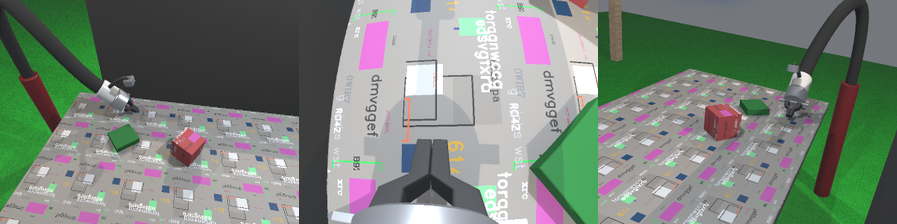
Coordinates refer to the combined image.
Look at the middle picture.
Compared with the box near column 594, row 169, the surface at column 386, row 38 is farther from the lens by six centimetres.
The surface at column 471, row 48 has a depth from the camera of nineteen centimetres.
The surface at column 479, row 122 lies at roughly seventeen centimetres from the camera.
